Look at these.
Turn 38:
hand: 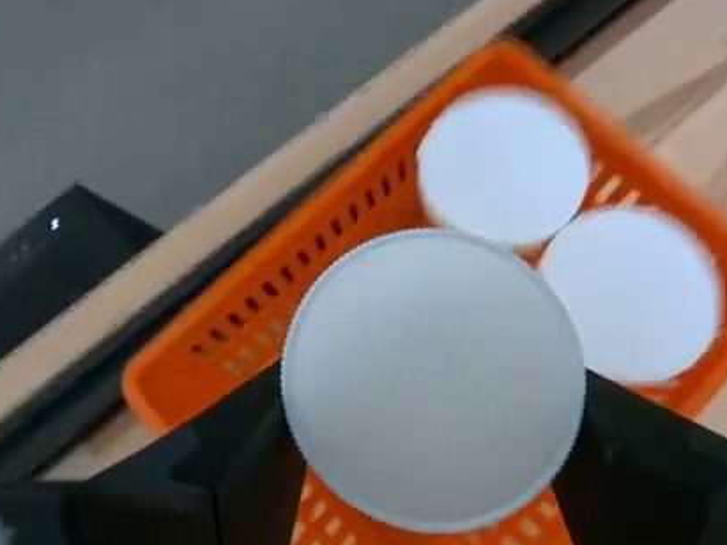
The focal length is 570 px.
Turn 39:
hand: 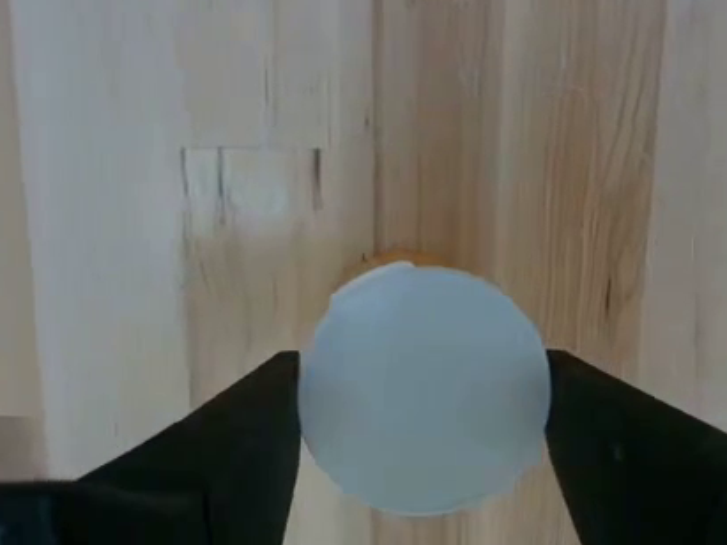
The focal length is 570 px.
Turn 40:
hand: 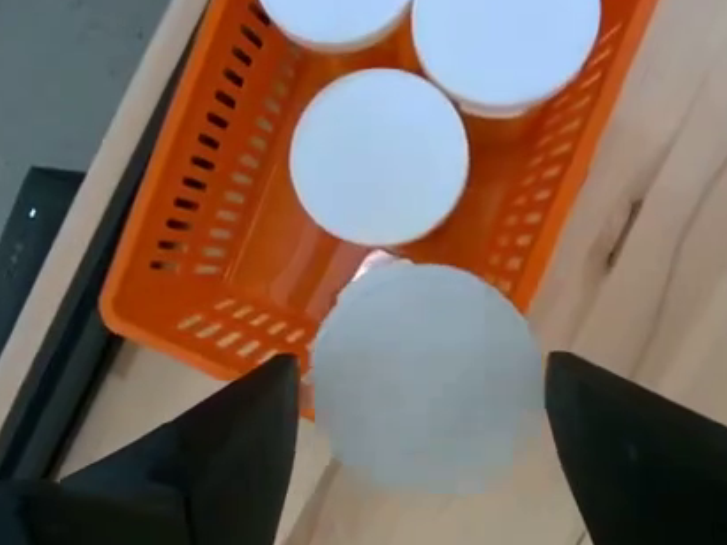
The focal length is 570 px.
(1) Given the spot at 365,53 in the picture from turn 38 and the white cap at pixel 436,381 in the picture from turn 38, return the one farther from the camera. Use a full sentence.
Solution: Comparing the white cap at pixel 436,381 in the picture from turn 38 and the spot at 365,53 in the picture from turn 38, the more distant object is the spot at 365,53 in the picture from turn 38.
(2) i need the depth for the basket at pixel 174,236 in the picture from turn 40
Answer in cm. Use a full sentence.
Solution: Seen from the camera, the basket at pixel 174,236 in the picture from turn 40 lies at a depth of 17.5cm.
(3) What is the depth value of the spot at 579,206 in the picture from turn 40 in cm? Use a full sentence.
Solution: In camera coordinates, the spot at 579,206 in the picture from turn 40 has a depth of 19.7cm.
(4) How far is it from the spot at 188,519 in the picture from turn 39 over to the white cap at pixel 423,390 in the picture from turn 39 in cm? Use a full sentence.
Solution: The distance of the spot at 188,519 in the picture from turn 39 from the white cap at pixel 423,390 in the picture from turn 39 is about 4.9cm.
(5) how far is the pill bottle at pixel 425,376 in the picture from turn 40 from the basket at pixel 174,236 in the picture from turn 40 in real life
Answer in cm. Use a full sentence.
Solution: The segment joining the basket at pixel 174,236 in the picture from turn 40 and the pill bottle at pixel 425,376 in the picture from turn 40 has a length of 10.7cm.
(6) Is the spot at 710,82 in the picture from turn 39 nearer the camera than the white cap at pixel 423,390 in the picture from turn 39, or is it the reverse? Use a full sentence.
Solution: Weighing the spot at 710,82 in the picture from turn 39 against the white cap at pixel 423,390 in the picture from turn 39 for camera distance, the nearer is the white cap at pixel 423,390 in the picture from turn 39.
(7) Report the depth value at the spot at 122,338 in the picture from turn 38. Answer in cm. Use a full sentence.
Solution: From where the picture was taken, the spot at 122,338 in the picture from turn 38 is about 19.5cm away.
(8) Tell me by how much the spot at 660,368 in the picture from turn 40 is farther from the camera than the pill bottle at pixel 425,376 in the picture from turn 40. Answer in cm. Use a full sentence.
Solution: The camera's distance to the spot at 660,368 in the picture from turn 40 is greater than its distance to the pill bottle at pixel 425,376 in the picture from turn 40 by 9.6cm.
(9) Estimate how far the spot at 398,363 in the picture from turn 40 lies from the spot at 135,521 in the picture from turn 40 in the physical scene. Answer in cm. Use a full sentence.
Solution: The vector from the spot at 135,521 in the picture from turn 40 to the spot at 398,363 in the picture from turn 40 has a length of 5.4cm.
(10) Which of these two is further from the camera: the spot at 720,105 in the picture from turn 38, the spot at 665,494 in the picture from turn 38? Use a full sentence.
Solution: Between the spot at 720,105 in the picture from turn 38 and the spot at 665,494 in the picture from turn 38, the greater distance from the camera belongs to the spot at 720,105 in the picture from turn 38.
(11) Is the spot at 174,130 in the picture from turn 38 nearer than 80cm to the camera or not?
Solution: No.
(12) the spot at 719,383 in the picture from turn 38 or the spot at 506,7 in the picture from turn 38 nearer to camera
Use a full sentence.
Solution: In the depth comparison of the spot at 719,383 in the picture from turn 38 and the spot at 506,7 in the picture from turn 38, the closer one is the spot at 719,383 in the picture from turn 38.
